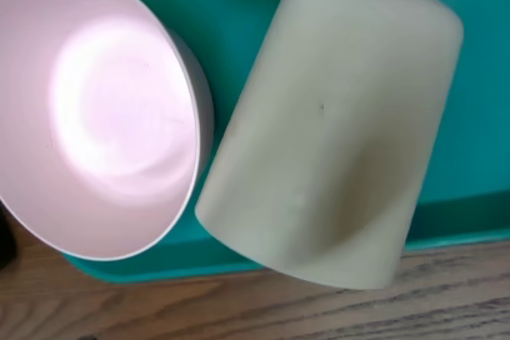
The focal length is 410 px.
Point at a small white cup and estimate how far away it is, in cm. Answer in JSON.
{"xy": [329, 139], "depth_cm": 11.7}
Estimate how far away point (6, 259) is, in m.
0.275
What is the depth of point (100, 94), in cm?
20.1
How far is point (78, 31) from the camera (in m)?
0.182
